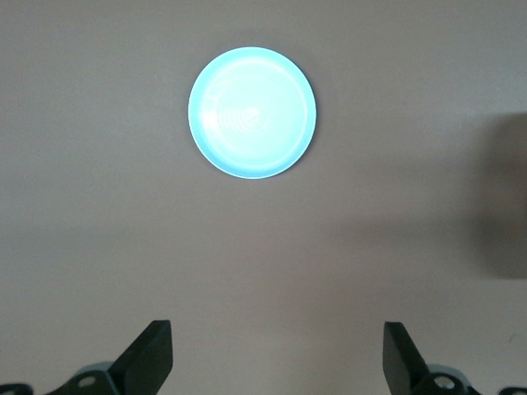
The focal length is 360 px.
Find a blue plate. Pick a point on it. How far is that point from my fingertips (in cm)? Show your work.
Where the fingertips would meet: pixel (277, 341), depth ~ 16.4 cm
Blue plate: pixel (252, 102), depth ~ 52.4 cm
Ahead = object depth - fingertip depth = 52.4 - 16.4 = 36.0 cm
Right of the fingertips ~ -5.8 cm
Down from the fingertips ~ -21.4 cm
Straight-line distance = sqrt(ahead**2 + right**2 + down**2) = sqrt(36.0**2 + (-5.8)**2 + (-21.4)**2) = 42.3 cm
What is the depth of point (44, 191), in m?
0.57
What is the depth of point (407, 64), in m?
0.51
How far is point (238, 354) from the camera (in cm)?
61.0
